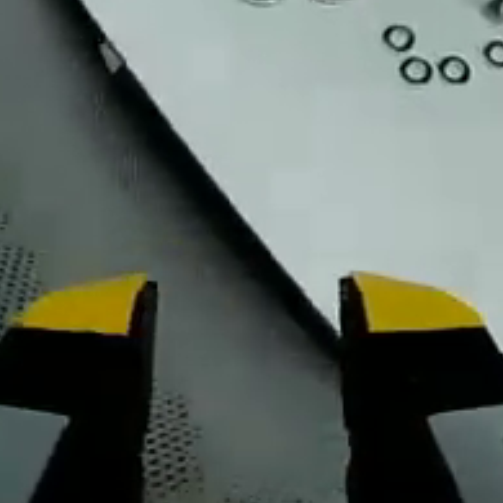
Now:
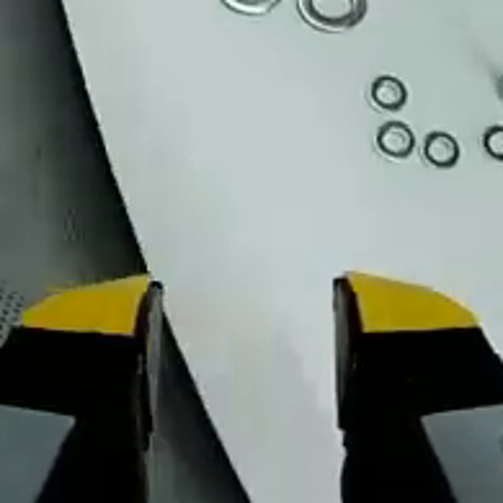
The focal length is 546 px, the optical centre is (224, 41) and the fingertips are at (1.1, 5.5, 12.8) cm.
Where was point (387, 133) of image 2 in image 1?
[407, 67]
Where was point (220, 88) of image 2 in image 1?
[259, 67]
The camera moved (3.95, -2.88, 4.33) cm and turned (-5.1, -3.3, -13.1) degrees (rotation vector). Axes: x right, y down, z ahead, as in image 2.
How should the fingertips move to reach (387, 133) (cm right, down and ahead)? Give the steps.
Same point in image 1: (407, 67)
Lens distortion: small
Without the rotation = (407, 67) rotated by (5.1, 3.3, 13.1) degrees = (436, 64)
Parallax in y = 64 − 133 = -69 px
Pixels from centre = 64 − 41 = 23 px
Depth = (focal length × move down − pixels from centre × move ahead) ÷ parallax = (546 × (-2.88) − 23 × 4.33) ÷ (-69) = (-1572.48 − 99.59) ÷ (-69) = -1672.07 ÷ (-69) = 24.2 cm
Right of the camera ≈ 7.5 cm
Down from the camera ≈ 4.2 cm
From the fingertips = (right, down, depth) − fingertips = (7.5, 4.2, 24.2) − (1.1, 5.5, 12.8) = (6.4, -1.3, 11.4) cm
Would the fingertips close on that exact spot? no
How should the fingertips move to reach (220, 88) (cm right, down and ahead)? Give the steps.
Same point in image 1: (259, 67)
Lens distortion: small
Without the rotation = (259, 67) rotated by (5.1, 3.3, 13.1) degrees = (289, 30)
Parallax in x = 289 − 220 = 69 px
Pixels from centre = 289 − 224 = 65 px
Depth = (focal length × move right − pixels from centre × move ahead) ÷ parallax = (546 × 3.95 − 65 × 4.33) ÷ 69 = (2156.7 − 281.45) ÷ 69 = 1875.25 ÷ 69 = 27.2 cm
Right of the camera = (x − centre x) × depth ÷ focal length = (220 − 224) × 27.2 ÷ 546 = -0.2 cm
Down from the camera = (y − centre y) × depth ÷ focal length = (88 − 41) × 27.2 ÷ 546 = 2.3 cm
From the fingertips = (right, down, depth) − fingertips = (-0.2, 2.3, 27.2) − (1.1, 5.5, 12.8) = (-1.3, -3.2, 14.4) cm
Would the fingertips close on that exact spot? no
